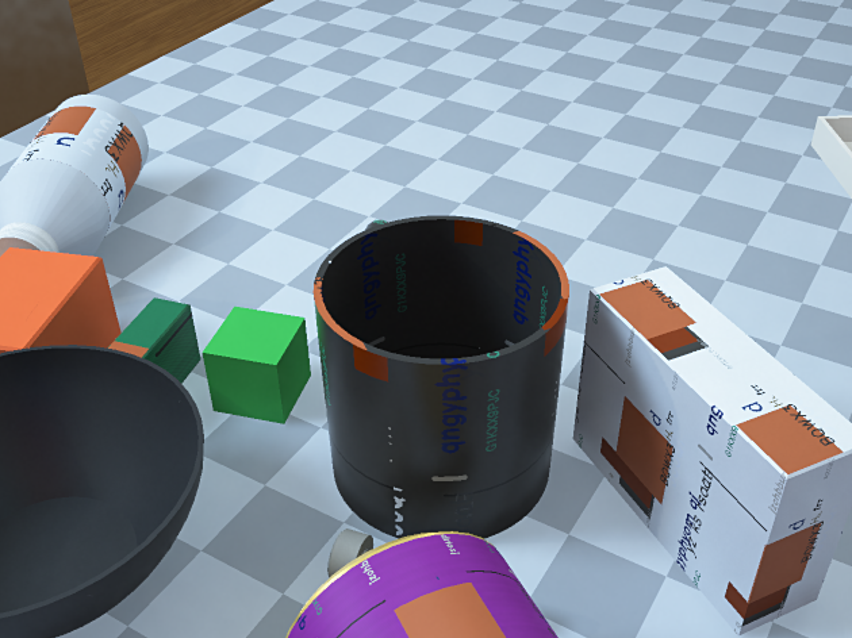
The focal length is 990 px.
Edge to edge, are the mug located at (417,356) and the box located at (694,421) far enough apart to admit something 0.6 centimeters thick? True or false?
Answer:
True
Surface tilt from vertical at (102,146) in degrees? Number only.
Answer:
45
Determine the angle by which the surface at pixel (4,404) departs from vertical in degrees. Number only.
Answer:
26
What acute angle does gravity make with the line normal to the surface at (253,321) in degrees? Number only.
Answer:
0
